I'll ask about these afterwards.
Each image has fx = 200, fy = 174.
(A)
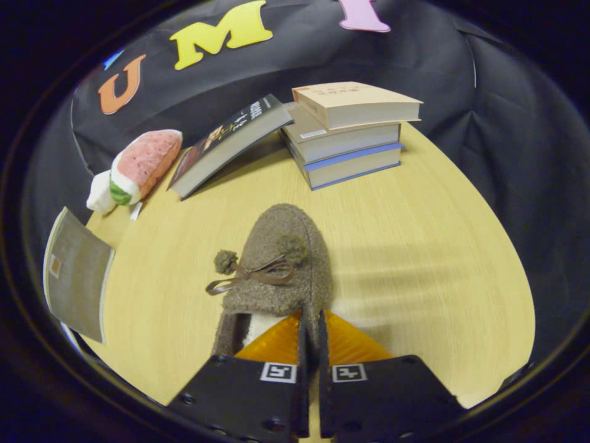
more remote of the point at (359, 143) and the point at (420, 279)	point at (359, 143)
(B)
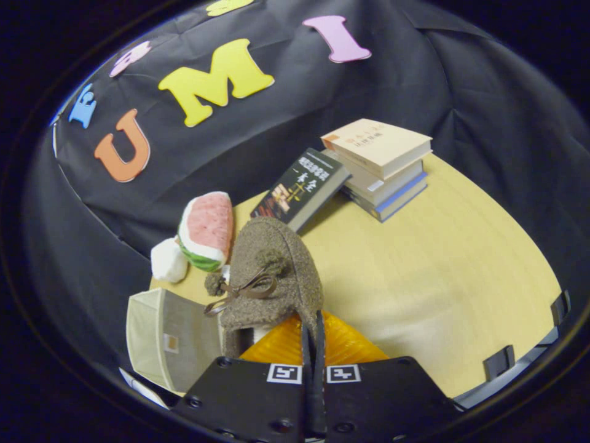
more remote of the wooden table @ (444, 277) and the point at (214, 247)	point at (214, 247)
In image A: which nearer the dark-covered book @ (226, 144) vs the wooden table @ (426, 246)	wooden table
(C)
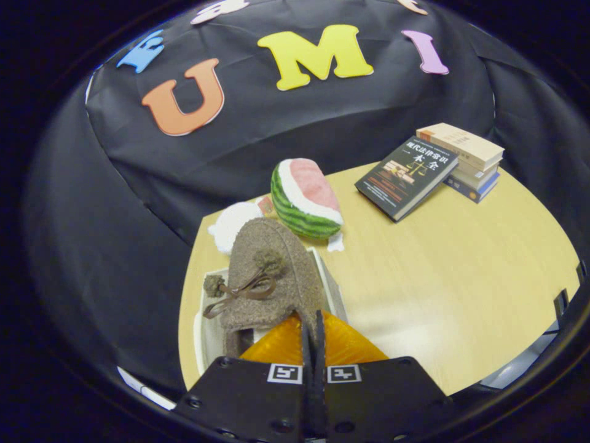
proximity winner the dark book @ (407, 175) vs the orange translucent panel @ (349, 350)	orange translucent panel
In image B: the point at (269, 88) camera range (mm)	520
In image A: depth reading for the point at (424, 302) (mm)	143
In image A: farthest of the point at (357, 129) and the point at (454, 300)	point at (357, 129)
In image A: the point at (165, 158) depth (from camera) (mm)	432
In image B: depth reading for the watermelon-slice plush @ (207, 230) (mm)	479
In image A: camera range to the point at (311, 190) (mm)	286
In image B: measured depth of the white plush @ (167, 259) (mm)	507
